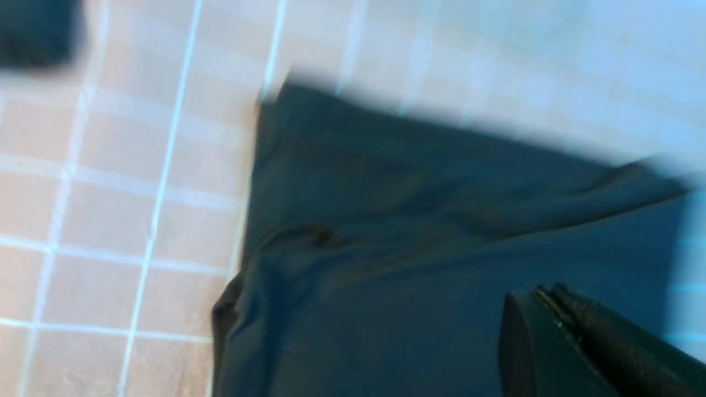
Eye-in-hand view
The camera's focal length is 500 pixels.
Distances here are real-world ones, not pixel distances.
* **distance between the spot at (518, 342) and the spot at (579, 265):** 26.5 cm
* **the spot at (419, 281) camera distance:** 30.2 cm
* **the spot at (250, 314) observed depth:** 27.3 cm
